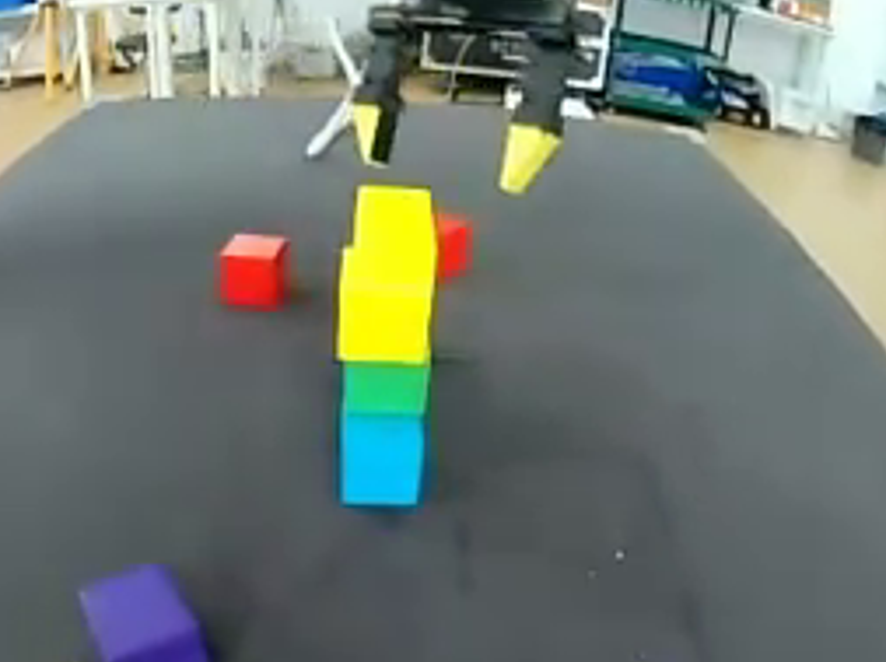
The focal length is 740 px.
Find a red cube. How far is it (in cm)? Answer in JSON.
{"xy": [257, 257], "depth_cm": 38.0}
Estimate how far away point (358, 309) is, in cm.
24.4
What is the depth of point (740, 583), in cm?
25.5
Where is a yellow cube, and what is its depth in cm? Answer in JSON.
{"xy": [379, 295], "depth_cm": 24.1}
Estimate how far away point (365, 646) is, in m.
0.231
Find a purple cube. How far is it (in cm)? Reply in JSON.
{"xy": [145, 635], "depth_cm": 19.5}
